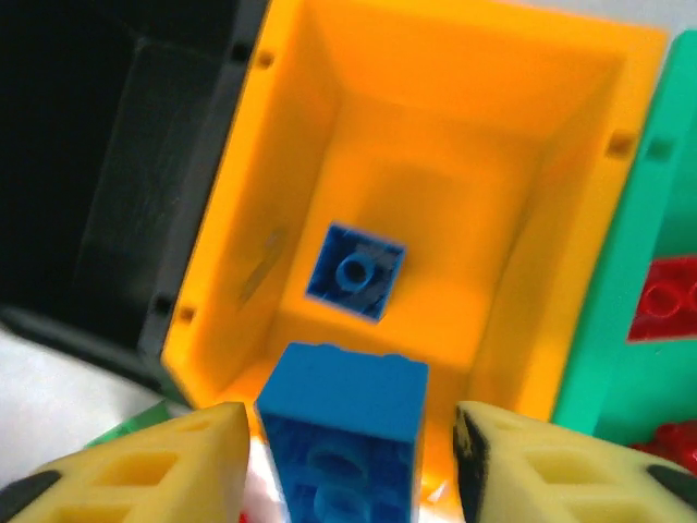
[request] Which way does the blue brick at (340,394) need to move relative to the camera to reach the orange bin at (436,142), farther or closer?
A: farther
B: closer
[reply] A: farther
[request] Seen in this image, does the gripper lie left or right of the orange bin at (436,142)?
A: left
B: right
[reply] A: left
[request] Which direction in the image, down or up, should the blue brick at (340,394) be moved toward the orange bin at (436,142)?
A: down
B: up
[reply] B: up
